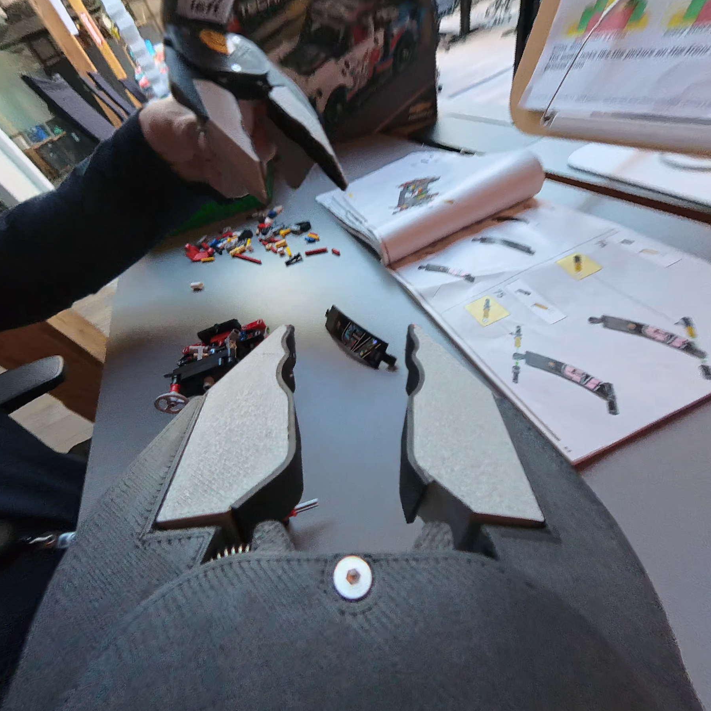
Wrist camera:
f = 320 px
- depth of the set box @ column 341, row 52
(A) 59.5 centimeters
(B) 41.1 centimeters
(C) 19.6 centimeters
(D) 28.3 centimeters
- A
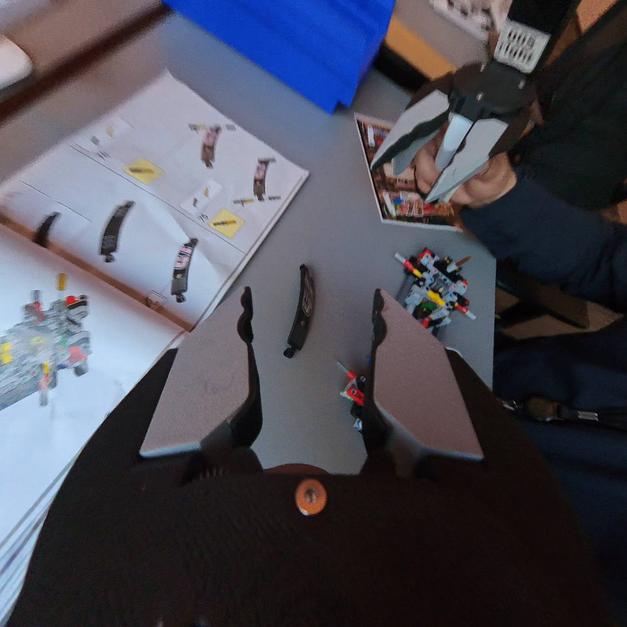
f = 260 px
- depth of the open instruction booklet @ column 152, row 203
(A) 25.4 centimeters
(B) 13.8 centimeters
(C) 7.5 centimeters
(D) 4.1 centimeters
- A
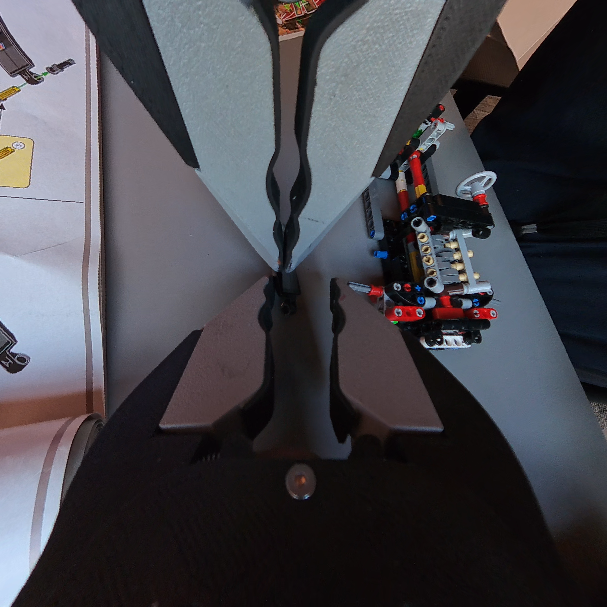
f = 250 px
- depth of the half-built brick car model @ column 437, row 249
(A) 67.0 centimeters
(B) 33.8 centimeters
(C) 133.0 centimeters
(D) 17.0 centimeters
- D
